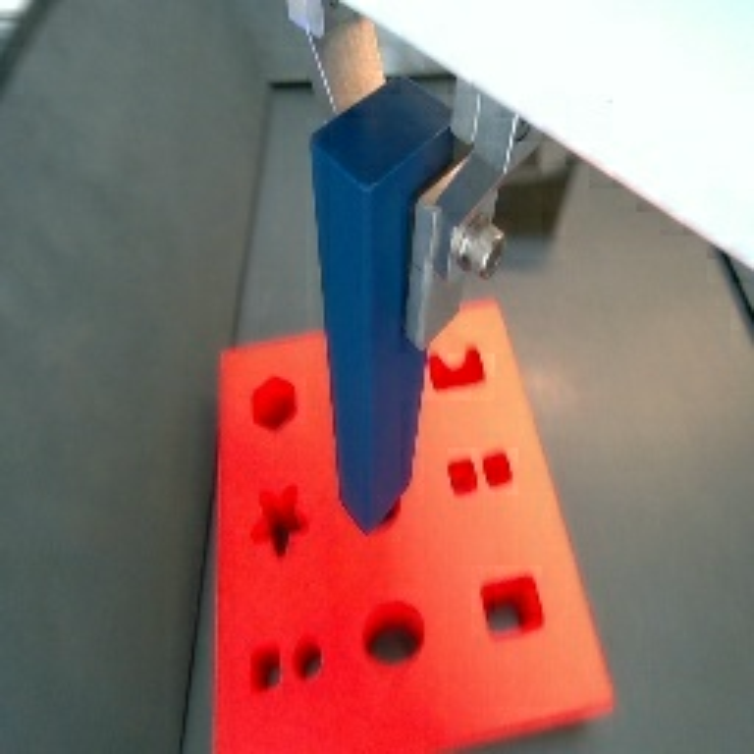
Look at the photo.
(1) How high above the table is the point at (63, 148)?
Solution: Its height is 0.131 meters.
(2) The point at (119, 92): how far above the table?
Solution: Its height is 0.116 meters.
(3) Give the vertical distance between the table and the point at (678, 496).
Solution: It's 0.000 meters up.
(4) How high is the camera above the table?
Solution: It's 0.346 meters up.
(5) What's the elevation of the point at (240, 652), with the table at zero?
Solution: Its height is 0.049 meters.
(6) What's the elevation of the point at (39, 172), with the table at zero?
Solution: Its height is 0.136 meters.
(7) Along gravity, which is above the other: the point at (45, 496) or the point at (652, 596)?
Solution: The point at (45, 496) is higher.
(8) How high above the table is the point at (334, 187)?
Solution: It's 0.268 meters up.
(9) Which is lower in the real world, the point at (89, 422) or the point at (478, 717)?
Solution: The point at (478, 717) is lower.
